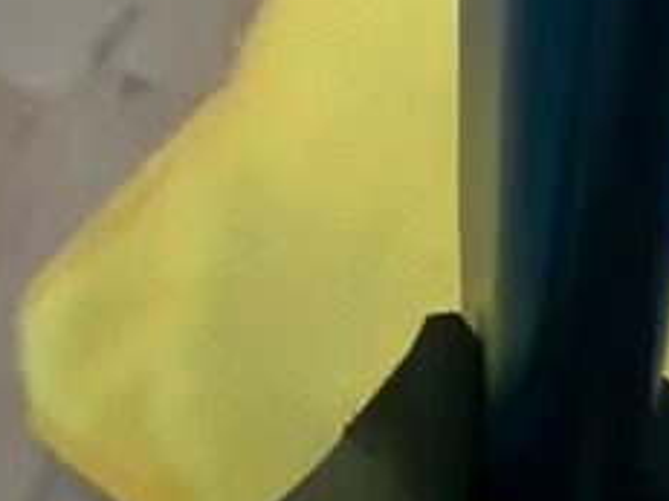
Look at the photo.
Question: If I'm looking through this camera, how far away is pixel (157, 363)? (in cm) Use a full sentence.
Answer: In camera coordinates, pixel (157, 363) has a depth of 19.8 centimeters.

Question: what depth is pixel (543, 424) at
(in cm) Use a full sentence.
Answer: Relative to the camera, pixel (543, 424) sits at a depth of 6.6 centimeters.

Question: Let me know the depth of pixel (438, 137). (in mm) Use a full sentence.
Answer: In this image, the depth of pixel (438, 137) is roughly 195 millimeters.

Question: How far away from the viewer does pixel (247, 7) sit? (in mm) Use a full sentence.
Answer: In camera coordinates, pixel (247, 7) has a depth of 243 millimeters.

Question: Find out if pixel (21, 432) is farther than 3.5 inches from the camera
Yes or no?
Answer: Yes.

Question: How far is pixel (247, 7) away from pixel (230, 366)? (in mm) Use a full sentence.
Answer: As the crow flies, pixel (247, 7) to pixel (230, 366) is 98 millimeters.

